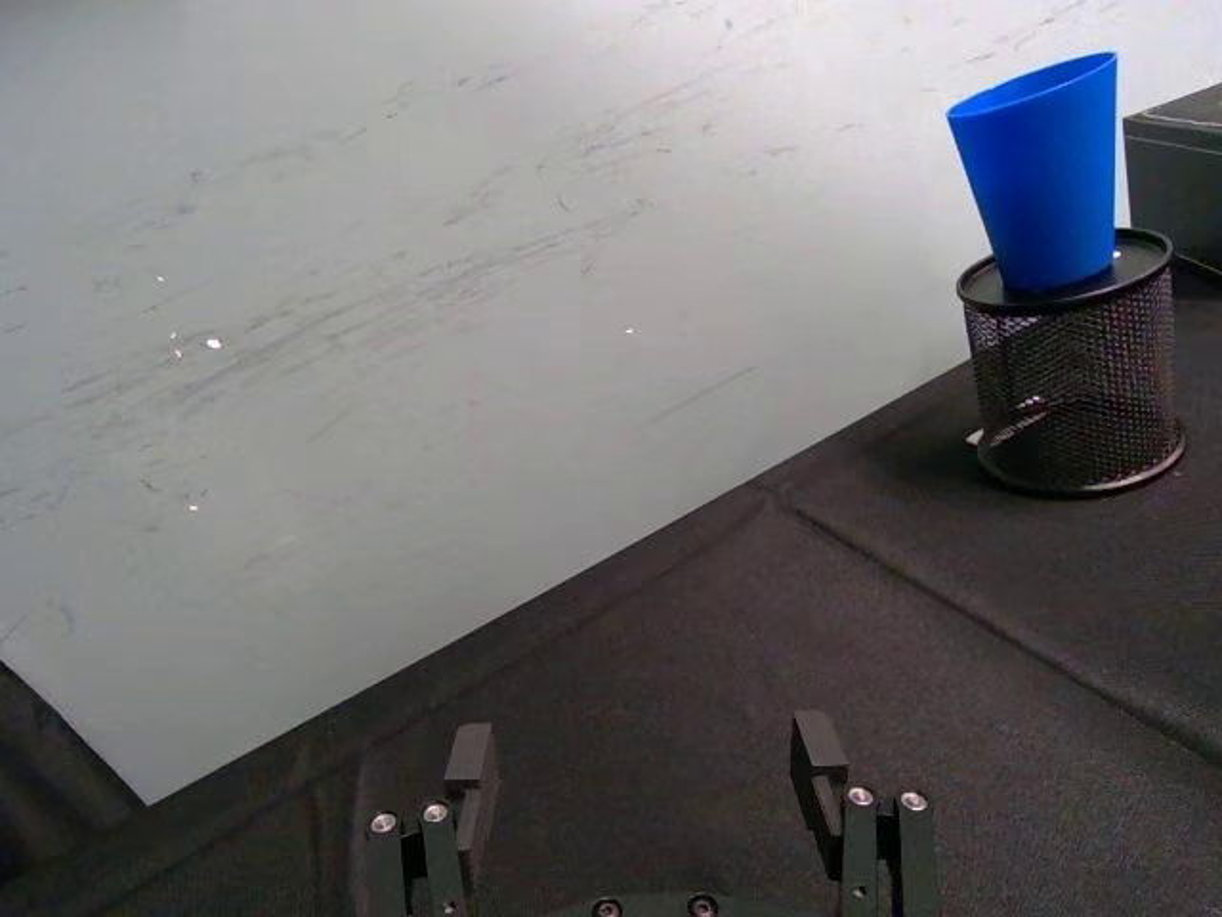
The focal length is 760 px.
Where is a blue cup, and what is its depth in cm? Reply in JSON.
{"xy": [1037, 134], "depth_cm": 28.9}
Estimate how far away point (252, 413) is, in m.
0.618
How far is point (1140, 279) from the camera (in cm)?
29.7
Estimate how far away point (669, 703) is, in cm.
32.7
